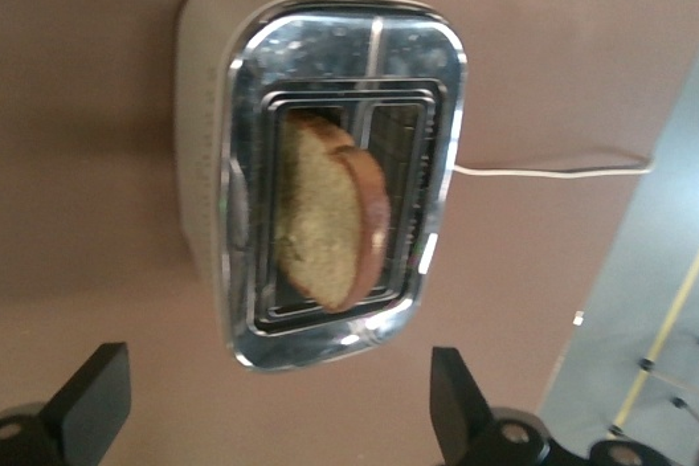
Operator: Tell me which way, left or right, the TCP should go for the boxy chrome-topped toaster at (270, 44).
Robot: Confirmed: left.
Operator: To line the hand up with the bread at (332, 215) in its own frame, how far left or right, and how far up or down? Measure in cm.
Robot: Go 1.9 cm right and 2.2 cm up.
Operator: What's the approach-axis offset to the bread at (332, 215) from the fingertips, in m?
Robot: About 0.121 m, forward only.
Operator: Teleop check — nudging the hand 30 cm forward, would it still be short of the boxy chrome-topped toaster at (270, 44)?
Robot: no
